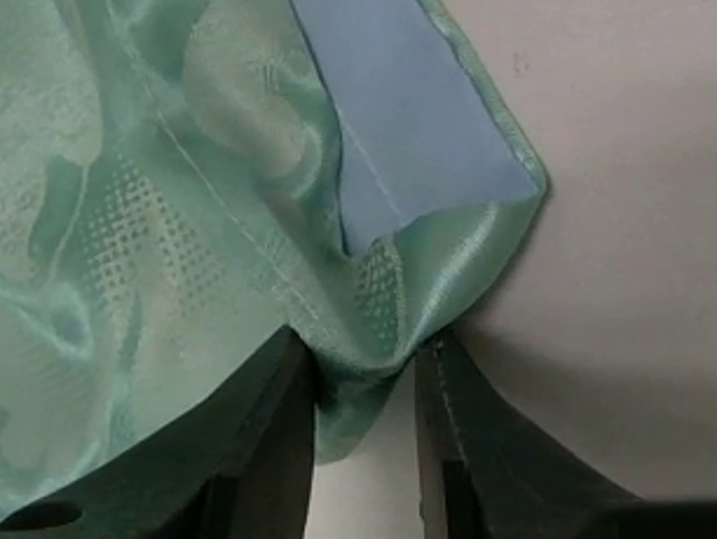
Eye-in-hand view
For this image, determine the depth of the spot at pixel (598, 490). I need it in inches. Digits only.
3.2

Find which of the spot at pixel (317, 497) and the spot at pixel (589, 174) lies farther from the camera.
spot at pixel (317, 497)

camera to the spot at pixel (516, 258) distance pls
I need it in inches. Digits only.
5.2

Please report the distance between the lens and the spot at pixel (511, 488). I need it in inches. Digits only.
3.2

